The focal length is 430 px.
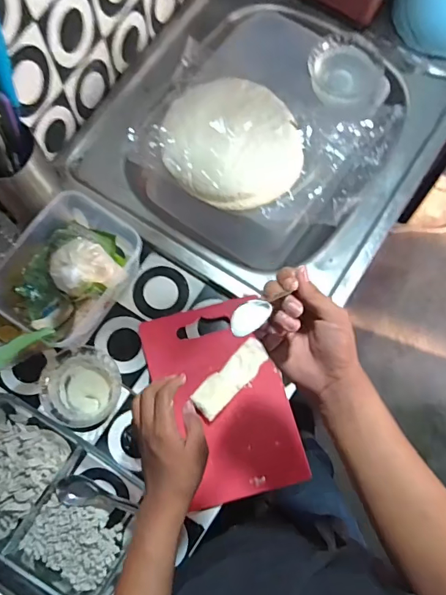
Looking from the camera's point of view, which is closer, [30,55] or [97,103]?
[30,55]

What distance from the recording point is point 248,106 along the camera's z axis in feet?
2.333

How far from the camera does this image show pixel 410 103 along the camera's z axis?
0.799m

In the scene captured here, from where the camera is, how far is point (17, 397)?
1.935 feet

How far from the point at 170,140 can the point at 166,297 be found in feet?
0.742

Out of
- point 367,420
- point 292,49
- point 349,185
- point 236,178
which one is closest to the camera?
point 367,420

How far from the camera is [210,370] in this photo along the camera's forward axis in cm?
62.5

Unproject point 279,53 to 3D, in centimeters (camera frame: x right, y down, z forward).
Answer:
(8.8, -37.6, 75.6)

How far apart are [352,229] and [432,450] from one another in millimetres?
1081

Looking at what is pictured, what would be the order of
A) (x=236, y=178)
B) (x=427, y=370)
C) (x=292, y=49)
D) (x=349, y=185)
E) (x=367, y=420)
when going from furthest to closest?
1. (x=427, y=370)
2. (x=292, y=49)
3. (x=236, y=178)
4. (x=349, y=185)
5. (x=367, y=420)

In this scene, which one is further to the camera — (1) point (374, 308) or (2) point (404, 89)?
(1) point (374, 308)

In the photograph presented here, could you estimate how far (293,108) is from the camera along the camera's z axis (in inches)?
28.98

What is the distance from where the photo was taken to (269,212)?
0.682 metres

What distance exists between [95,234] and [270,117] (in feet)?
1.027

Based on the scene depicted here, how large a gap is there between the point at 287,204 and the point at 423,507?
459mm

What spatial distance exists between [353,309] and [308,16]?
964 mm

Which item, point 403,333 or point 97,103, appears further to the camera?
point 403,333

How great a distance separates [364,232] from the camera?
2.325 ft

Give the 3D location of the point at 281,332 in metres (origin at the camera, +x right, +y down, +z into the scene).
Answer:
(0.055, 0.036, 0.410)

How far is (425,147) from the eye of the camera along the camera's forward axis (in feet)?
2.437

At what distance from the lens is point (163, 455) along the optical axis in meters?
0.438

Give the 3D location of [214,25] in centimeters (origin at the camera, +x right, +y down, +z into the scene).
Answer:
(-1.6, -45.4, 82.1)

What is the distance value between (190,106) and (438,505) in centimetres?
62.9
